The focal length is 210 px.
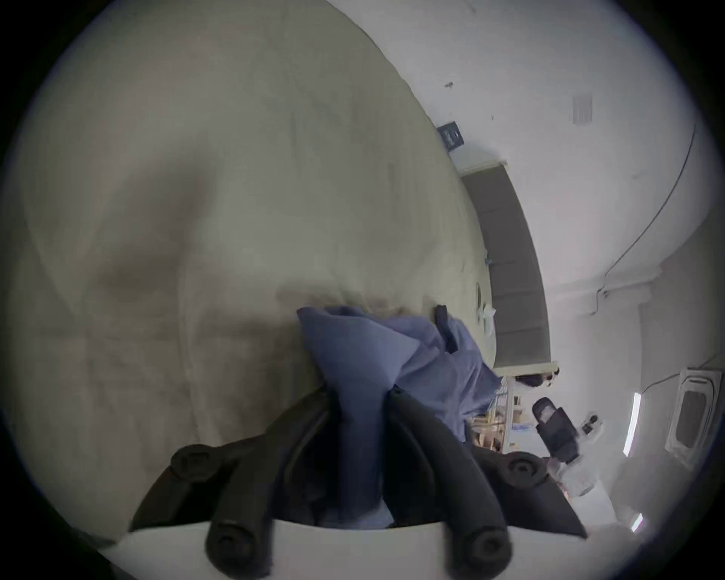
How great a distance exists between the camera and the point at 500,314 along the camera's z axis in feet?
2.755

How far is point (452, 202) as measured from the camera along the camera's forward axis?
1.790 ft

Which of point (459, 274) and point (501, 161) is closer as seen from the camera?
point (459, 274)

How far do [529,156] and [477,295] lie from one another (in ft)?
3.696

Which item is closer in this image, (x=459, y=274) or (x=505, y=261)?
(x=459, y=274)

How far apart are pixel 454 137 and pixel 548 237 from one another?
123.4 centimetres

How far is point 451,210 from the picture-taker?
1.641 ft

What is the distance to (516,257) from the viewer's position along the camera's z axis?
0.851 m

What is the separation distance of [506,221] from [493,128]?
21.58 inches

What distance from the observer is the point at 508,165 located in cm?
103.2

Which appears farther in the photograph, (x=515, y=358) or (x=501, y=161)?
(x=501, y=161)

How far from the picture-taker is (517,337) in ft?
2.533

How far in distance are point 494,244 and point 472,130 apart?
2.171ft

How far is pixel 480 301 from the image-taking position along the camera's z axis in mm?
725

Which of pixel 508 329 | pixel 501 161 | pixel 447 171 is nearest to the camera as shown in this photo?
pixel 447 171

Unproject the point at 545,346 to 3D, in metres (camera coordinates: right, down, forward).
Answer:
(0.791, 0.242, 0.692)

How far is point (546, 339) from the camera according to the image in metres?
0.695

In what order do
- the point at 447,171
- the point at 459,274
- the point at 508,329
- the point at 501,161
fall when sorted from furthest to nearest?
the point at 501,161
the point at 508,329
the point at 447,171
the point at 459,274

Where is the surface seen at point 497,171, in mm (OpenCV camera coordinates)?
(802, -717, 992)

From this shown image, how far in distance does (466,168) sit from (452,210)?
93.1 centimetres

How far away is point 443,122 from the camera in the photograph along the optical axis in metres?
0.852

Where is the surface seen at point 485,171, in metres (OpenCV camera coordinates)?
(0.745, -0.729, 1.034)

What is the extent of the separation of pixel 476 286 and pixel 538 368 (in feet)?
1.800
